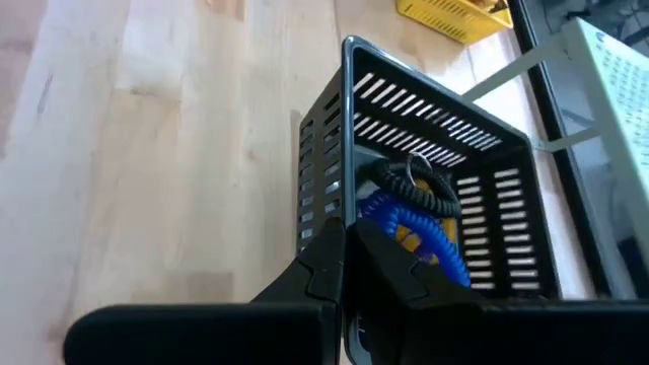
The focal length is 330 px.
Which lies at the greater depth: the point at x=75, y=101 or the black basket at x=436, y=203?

The point at x=75, y=101.

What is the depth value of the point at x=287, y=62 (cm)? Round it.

31 centimetres.

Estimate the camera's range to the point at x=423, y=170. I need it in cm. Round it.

18 centimetres.

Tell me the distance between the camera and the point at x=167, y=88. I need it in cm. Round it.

25 centimetres.

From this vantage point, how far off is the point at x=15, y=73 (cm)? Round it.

20 centimetres.

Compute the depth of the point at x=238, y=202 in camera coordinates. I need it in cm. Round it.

24 centimetres.

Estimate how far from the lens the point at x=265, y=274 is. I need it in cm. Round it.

24 centimetres.

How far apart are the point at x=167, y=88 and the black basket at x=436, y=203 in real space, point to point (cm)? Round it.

21 centimetres.

